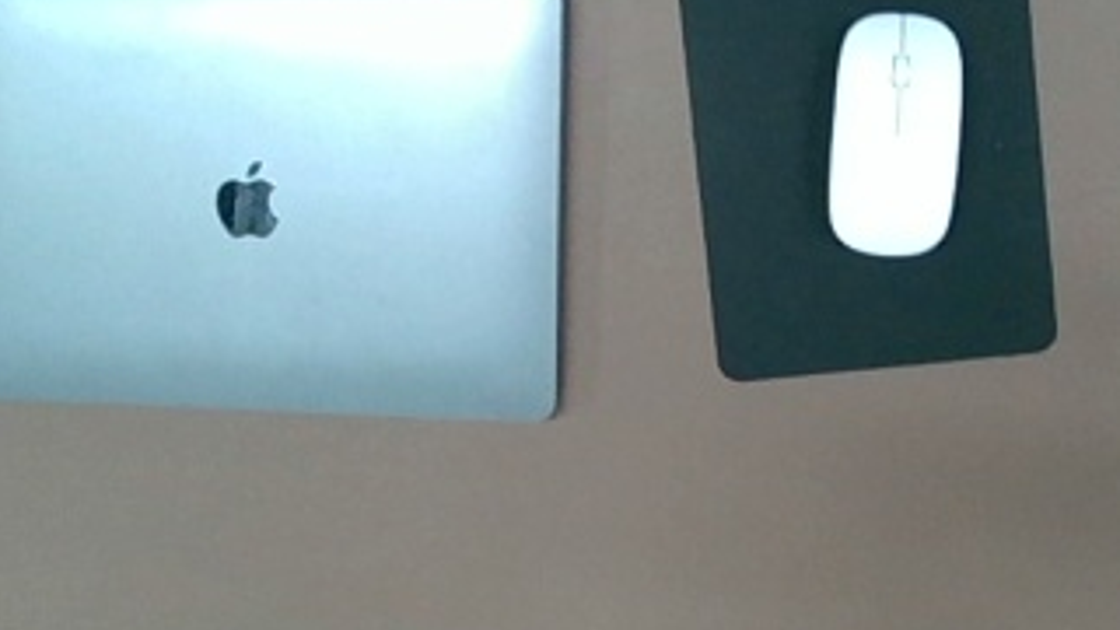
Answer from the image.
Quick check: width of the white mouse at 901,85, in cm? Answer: 5.6 centimeters
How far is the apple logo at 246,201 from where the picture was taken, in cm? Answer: 65.0 centimeters
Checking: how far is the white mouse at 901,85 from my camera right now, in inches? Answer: 24.3 inches
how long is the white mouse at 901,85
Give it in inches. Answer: 4.4 inches
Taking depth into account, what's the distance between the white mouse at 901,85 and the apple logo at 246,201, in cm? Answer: 31.6 centimeters
